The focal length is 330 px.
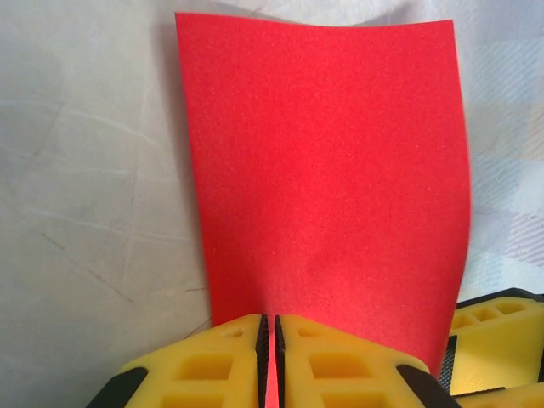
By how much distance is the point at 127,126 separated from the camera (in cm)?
6.0

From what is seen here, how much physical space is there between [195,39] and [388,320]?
4.25 inches

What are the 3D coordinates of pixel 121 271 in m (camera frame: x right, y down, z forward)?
(-0.028, 0.013, 0.065)

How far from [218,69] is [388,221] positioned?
7.5cm

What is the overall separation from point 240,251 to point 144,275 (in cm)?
2.3

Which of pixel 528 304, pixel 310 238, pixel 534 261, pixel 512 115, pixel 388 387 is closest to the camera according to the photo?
pixel 388 387

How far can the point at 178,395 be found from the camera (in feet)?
0.189

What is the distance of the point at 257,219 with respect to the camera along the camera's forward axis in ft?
0.272

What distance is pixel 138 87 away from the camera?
60 millimetres

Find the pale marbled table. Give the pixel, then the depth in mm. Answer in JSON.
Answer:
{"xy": [94, 213], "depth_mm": 60}

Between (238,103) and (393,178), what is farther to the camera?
(393,178)

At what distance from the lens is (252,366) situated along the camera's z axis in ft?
0.211

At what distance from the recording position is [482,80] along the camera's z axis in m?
0.165

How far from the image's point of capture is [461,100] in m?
0.119

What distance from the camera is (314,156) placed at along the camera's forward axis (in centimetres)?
9.1

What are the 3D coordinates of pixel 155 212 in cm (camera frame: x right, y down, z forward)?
(-2.2, 0.1, 6.7)

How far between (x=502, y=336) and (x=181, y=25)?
0.168 metres
